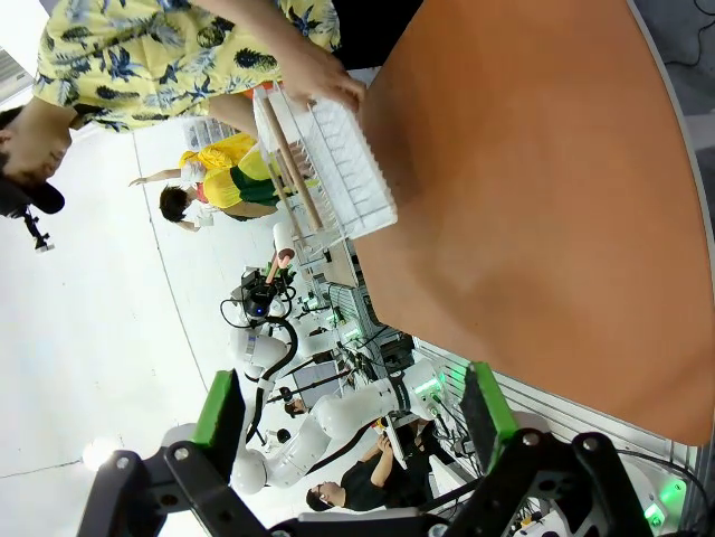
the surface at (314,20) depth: 68.9cm.
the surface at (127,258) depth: 425.6cm.
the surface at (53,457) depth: 352.4cm.
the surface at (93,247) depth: 412.5cm.
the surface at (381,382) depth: 125.2cm.
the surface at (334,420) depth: 113.3cm.
